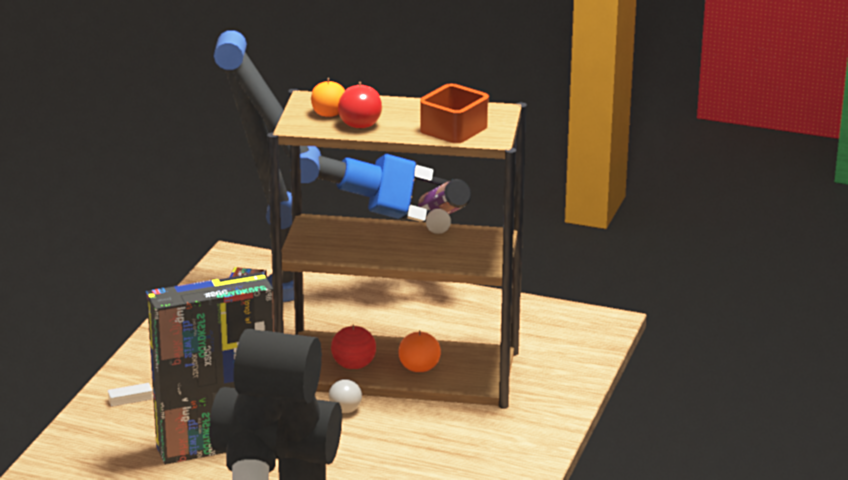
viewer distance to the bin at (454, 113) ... 11.3 ft.
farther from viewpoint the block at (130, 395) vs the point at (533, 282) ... The point at (533, 282).
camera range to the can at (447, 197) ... 12.7 ft.
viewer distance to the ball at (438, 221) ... 12.1 ft.
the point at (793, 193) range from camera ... 20.8 ft.
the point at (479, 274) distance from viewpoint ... 11.8 ft.
